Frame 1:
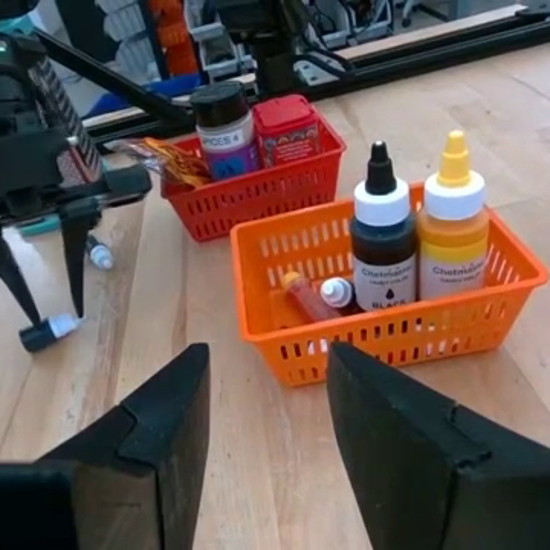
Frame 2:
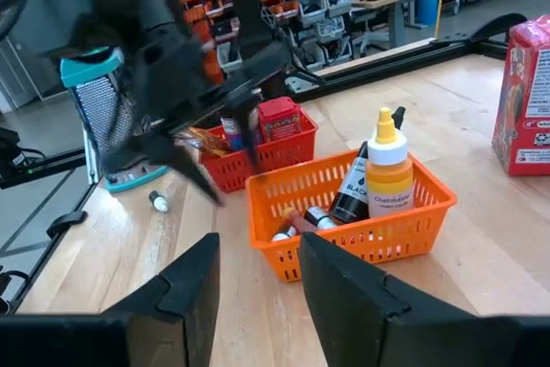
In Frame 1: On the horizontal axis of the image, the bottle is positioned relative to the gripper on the left.
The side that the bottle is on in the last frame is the right.
